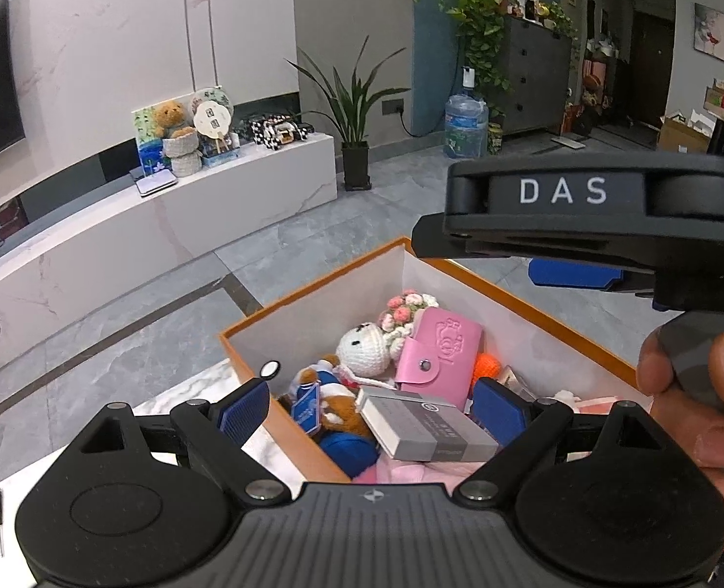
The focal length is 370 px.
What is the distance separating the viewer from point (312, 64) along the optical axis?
4.879ft

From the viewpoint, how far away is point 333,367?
351 mm

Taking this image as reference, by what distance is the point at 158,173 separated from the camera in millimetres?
1255

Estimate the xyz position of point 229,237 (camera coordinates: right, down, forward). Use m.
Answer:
(-0.534, -0.228, 1.401)

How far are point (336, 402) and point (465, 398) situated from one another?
13.0 centimetres

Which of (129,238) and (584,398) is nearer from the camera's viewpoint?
(584,398)

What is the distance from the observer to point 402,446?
0.204 meters

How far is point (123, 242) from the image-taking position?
110.5 cm

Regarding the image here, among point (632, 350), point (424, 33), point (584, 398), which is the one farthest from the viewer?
point (424, 33)

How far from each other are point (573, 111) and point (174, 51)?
11.813ft

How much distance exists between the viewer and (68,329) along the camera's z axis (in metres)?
1.040

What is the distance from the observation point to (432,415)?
0.815ft

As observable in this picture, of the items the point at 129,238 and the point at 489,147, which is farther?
the point at 489,147

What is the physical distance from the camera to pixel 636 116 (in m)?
3.808

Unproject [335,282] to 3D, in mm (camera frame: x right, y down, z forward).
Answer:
(-25, -11, 340)

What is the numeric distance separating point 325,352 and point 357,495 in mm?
323

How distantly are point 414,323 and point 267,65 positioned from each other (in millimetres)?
1545

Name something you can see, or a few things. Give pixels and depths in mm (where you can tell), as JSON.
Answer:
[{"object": "grey carton", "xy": [425, 427], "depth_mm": 227}, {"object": "orange-rimmed box", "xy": [530, 311], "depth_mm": 297}, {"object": "white knitted doll", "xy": [363, 349], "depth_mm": 345}, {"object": "orange ball", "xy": [486, 365], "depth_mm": 336}, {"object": "marble table", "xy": [195, 391]}, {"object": "pink card wallet", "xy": [442, 356], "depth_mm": 313}]
